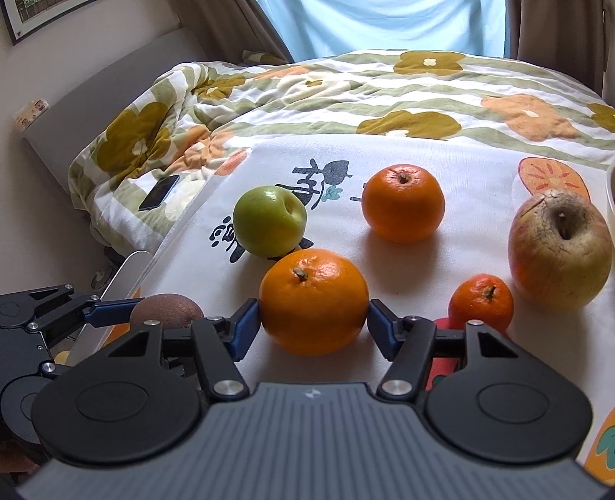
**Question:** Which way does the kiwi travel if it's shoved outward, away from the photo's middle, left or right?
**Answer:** Left.

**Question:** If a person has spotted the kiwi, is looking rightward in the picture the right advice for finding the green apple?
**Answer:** Yes.

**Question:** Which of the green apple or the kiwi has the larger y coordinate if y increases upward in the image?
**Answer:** The green apple.

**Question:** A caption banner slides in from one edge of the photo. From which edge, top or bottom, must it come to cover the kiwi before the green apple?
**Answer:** Bottom.

